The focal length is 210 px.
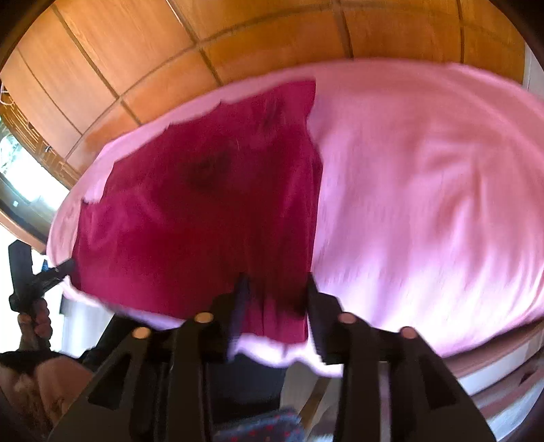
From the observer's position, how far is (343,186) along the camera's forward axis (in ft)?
0.548

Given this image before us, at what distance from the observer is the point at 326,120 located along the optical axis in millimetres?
222

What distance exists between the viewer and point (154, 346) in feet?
0.195

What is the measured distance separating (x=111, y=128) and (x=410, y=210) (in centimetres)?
101.9

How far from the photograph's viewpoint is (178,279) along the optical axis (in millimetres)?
146

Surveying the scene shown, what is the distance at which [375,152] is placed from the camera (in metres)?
0.174

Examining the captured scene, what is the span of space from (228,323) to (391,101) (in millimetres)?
302

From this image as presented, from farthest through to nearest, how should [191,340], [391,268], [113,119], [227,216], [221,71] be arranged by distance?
[113,119], [221,71], [227,216], [391,268], [191,340]

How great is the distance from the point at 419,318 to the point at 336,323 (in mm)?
80

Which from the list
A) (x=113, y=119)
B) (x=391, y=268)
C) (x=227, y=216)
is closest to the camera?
(x=391, y=268)

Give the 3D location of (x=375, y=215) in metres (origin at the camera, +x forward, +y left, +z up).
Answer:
(0.147, -0.078, 0.004)

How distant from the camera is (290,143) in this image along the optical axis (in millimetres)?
181

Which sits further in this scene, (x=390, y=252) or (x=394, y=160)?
(x=394, y=160)

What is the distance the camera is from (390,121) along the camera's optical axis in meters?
0.192

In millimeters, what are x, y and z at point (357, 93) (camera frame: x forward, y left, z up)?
(252, -125, 189)

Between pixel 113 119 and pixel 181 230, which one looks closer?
pixel 181 230

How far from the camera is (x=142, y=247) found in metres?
0.177

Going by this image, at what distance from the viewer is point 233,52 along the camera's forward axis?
432 mm

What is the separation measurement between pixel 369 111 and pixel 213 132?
0.194 meters

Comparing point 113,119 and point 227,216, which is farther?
point 113,119

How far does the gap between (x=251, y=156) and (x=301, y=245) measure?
10.4 cm

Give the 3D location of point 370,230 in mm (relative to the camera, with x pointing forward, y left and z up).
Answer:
(144, -72, -7)

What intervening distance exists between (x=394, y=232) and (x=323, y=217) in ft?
0.184
